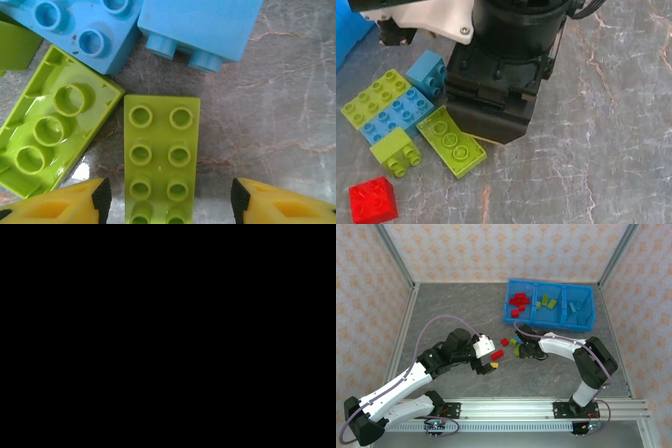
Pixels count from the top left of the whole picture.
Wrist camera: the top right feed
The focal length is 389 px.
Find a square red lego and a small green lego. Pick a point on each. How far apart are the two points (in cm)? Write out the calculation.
Square red lego: pixel (371, 200), depth ≈ 30.9 cm
Small green lego: pixel (398, 152), depth ≈ 31.6 cm
Difference across the image ≈ 4.3 cm
Depth difference = 31.6 - 30.9 = 0.7 cm
Total distance = √(difference across the image² + depth difference²) = √(4.3² + 0.7²) = 4.4 cm
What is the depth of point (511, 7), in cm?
21.1
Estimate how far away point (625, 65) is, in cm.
35.6
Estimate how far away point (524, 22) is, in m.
0.217
